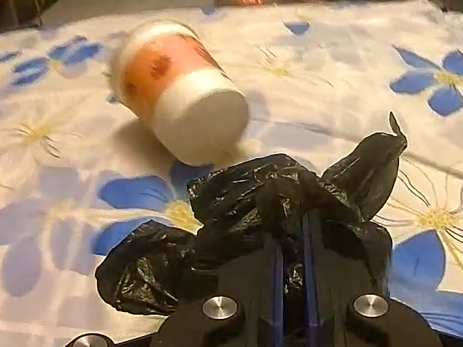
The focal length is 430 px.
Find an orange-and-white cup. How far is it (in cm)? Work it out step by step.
Location: (165, 73)
Endpoints: (145, 124), (213, 58)
Apparent size = √((213 - 145)² + (124 - 58)²) = 95 px
True size ≈ 5.6 cm
Depth = focal length · true size / apparent size = 430 · 5.6 / 95 = 25.3 cm
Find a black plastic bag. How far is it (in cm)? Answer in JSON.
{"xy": [161, 266], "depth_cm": 12.6}
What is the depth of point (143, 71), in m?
0.243
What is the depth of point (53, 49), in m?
0.411
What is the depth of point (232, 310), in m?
0.076
